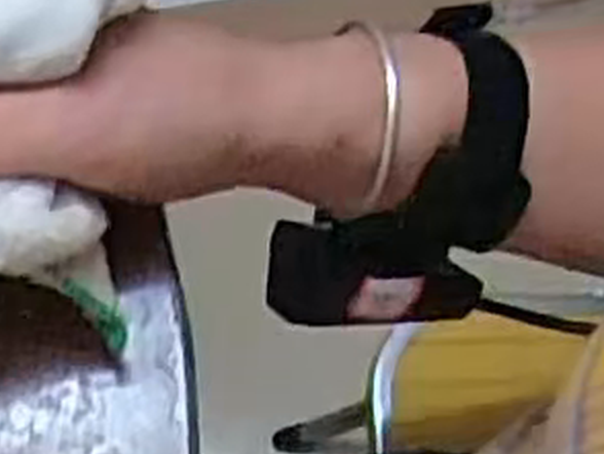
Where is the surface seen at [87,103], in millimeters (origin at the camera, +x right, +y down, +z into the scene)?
(-54, -31, 316)

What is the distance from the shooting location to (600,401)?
275mm

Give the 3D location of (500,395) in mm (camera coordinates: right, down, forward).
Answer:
(102, 87, 691)

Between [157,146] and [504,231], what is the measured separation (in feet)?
0.422

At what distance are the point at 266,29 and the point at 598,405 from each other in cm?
91.6

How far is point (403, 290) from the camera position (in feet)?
1.412

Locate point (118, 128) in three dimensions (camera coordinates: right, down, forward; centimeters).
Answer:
(-4.7, -2.5, 32.0)

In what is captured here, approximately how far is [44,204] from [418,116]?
0.118 metres

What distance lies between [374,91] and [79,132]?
95 mm

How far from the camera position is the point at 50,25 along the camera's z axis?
0.981ft

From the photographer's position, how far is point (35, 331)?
1.174ft

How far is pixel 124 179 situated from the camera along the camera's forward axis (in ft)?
1.083

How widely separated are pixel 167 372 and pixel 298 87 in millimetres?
89

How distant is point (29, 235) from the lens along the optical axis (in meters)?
0.307

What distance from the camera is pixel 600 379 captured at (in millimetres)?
278

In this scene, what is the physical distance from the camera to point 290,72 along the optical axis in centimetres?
35.5

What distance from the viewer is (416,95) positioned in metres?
0.375
